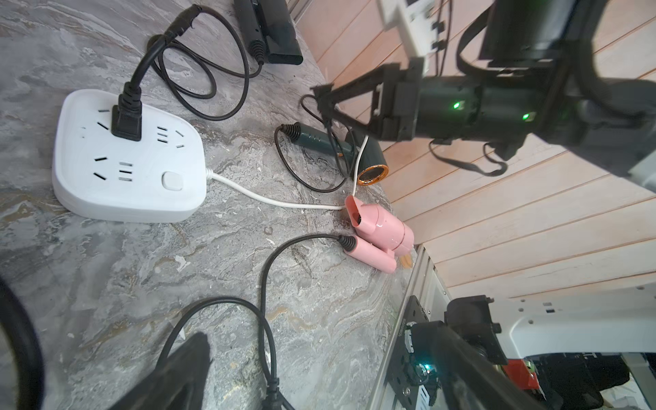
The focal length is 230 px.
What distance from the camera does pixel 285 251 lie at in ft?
0.96

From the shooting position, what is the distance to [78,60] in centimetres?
20.6

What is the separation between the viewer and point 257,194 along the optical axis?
11.18 inches

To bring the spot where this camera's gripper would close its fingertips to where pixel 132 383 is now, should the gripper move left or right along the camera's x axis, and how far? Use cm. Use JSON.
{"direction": "left", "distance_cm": 12.8}

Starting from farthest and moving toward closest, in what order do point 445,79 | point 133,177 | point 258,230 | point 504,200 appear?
point 504,200
point 258,230
point 445,79
point 133,177

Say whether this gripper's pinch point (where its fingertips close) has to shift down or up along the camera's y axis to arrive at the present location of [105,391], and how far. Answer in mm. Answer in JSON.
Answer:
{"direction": "down", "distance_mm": 58}

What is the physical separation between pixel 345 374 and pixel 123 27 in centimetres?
45.2

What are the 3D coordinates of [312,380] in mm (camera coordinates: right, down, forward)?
(-11, 176, 253)

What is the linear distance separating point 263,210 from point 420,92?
0.21 meters

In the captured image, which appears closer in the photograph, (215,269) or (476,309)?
(215,269)

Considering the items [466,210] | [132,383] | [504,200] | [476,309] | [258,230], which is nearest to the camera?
[132,383]

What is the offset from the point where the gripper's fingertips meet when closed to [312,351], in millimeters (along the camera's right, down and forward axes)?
(-11, 103, 171)

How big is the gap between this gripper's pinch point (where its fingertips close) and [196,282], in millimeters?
159

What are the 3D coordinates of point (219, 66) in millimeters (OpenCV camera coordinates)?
(-143, -187, 320)

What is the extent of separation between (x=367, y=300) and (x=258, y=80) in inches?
15.40

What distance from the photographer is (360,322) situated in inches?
13.57

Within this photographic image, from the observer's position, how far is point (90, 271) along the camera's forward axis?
161mm

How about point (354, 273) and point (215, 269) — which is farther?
point (354, 273)

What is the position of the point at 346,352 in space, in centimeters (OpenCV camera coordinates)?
(3.2, 17.6, 30.3)

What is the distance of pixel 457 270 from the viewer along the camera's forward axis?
65.9cm

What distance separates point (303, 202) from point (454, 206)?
1.509 ft

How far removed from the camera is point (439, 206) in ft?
2.07

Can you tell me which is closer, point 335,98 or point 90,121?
point 90,121

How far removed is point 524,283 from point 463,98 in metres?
0.61

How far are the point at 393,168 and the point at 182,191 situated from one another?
1.876 ft

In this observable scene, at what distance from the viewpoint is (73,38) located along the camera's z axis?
0.21 meters

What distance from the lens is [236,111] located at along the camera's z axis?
32.0 cm
